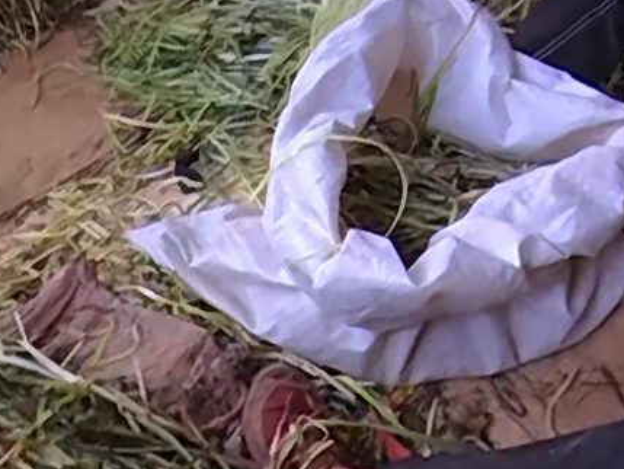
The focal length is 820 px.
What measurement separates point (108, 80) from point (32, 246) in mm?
422

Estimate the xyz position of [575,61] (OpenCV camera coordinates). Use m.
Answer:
(0.332, -0.218, 1.034)

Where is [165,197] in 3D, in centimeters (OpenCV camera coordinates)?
(-20.4, -5.2, 114.3)

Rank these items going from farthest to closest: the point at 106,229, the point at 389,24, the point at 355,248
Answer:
1. the point at 106,229
2. the point at 389,24
3. the point at 355,248

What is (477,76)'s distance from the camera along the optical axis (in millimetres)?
995

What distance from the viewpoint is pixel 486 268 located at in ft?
2.49

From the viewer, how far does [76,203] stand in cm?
116.0

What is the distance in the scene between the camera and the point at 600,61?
1.01 meters

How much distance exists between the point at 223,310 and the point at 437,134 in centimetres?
35.9

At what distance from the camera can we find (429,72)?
1.04m

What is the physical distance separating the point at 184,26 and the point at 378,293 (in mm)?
829

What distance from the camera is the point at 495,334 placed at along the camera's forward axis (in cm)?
90.7

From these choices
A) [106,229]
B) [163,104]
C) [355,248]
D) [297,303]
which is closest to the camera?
[355,248]

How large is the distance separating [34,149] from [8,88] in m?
0.18

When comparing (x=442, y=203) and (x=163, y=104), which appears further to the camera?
(x=163, y=104)

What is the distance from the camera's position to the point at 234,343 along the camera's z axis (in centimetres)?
92.5

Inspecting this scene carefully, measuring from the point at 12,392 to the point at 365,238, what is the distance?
0.39 m

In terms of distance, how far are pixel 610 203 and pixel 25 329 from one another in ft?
2.08

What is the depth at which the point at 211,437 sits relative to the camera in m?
0.82

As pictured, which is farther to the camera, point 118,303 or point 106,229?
point 106,229

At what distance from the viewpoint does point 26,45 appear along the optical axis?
1479mm

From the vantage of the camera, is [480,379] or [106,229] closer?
[480,379]

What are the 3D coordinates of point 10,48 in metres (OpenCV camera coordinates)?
(-0.544, -0.335, 1.472)
